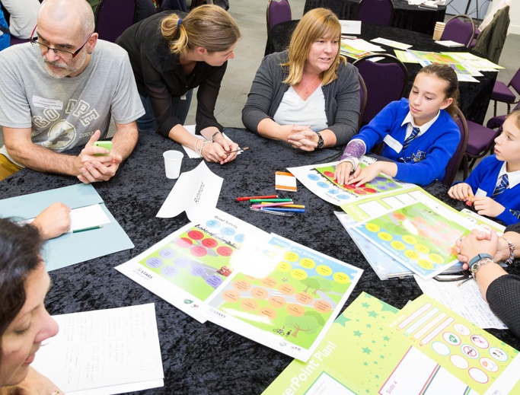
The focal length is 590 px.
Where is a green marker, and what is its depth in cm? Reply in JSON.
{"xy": [269, 200], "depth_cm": 174.7}
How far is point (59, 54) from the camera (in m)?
1.820
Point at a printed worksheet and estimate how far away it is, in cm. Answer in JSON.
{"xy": [285, 297], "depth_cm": 143.0}
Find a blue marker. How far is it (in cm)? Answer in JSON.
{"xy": [282, 209], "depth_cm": 172.7}
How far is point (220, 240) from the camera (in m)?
1.574
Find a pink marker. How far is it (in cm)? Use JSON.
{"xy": [271, 205], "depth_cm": 173.1}
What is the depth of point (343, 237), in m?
1.660
